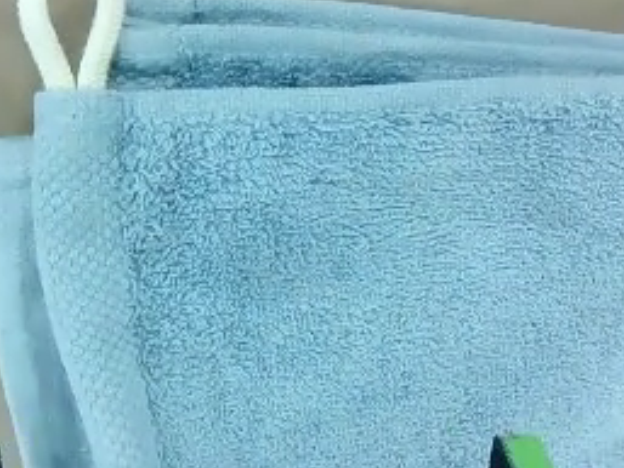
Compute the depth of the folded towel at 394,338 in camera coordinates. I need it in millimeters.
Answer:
183 millimeters
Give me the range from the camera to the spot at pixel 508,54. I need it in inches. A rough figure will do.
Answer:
7 inches
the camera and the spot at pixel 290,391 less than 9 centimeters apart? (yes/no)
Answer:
no
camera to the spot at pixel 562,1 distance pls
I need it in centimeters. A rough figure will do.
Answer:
20 centimeters
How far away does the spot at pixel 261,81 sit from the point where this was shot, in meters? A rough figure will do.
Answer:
0.18 meters
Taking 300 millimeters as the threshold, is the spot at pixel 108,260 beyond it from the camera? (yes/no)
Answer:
no
